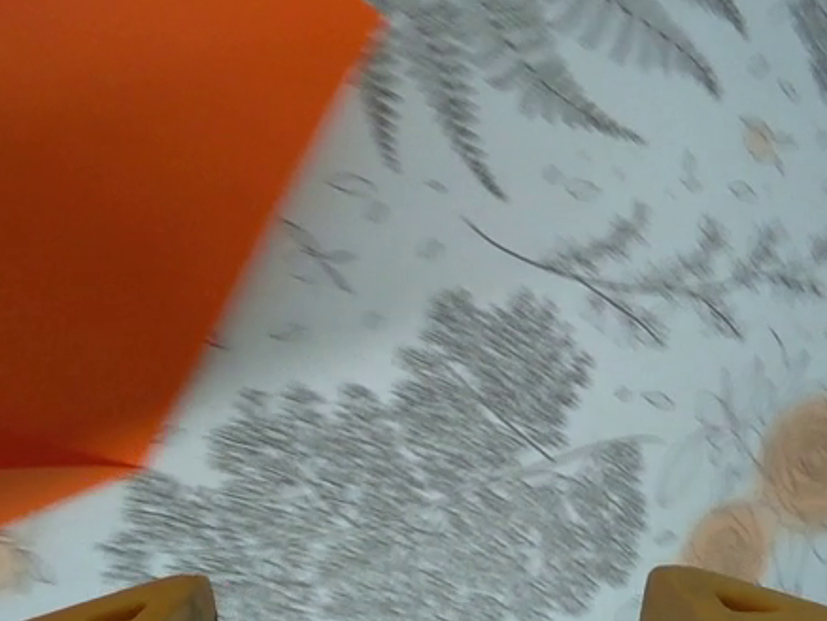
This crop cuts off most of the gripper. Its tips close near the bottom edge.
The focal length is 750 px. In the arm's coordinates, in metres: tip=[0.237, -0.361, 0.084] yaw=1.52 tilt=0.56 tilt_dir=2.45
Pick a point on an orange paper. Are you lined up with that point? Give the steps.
Orange paper: pixel (78, 74)
Spot straight below the gripper: (306, 488)
Offset right in the picture ≈ -0.045 m
Offset up in the picture ≈ 0.087 m
Picture right, in the arm's axes = (cos(yaw), sin(yaw)) = (cos(1.52), sin(1.52)) = (0.051, 0.999)
Picture up, in the arm's axes = (-sin(yaw), cos(yaw)) = (-0.999, 0.051)
Move = offset right × picture right + offset up × picture up = -0.045 × (0.051, 0.999) + 0.087 × (-0.999, 0.051) = (-0.089, -0.041) m
Goal = tip + move = (0.237, -0.361) + (-0.089, -0.041) = (0.148, -0.402) m
Length of the move = √((-0.089)² + (-0.041)²) = 0.098 m
Lined up (within 0.02 m)? 0.098 ≥ 0.02, so no
